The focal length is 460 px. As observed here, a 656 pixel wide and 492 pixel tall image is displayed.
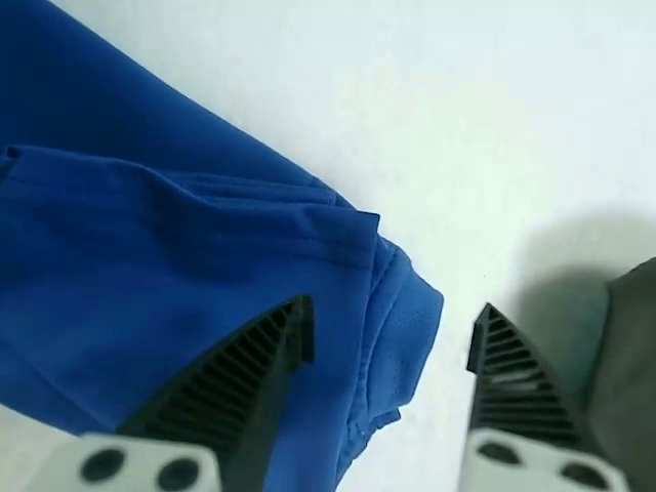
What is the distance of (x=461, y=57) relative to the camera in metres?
0.185

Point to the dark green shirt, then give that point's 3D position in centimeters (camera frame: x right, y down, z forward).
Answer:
(630, 338), at (9.8, 3.1, 15.6)

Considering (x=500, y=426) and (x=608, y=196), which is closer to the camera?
(x=500, y=426)

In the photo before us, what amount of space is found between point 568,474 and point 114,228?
12.9 cm

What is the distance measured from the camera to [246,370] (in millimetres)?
98

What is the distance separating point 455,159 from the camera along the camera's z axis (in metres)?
0.182

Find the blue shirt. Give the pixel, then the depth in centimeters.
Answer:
(205, 256), 14.1 centimeters

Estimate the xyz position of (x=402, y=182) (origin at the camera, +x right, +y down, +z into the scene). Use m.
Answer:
(0.025, -0.024, 0.177)

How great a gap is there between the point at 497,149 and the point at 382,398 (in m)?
0.109

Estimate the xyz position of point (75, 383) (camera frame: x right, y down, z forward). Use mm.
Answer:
(-75, 39, 132)

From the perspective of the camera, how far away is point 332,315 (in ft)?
0.451

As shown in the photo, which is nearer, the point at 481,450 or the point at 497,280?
the point at 481,450

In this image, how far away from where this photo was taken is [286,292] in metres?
0.140

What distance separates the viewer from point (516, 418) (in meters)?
0.085

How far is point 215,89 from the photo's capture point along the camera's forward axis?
163mm

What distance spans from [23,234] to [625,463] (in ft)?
0.676

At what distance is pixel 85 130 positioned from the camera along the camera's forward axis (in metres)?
0.149

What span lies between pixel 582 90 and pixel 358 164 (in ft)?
0.343
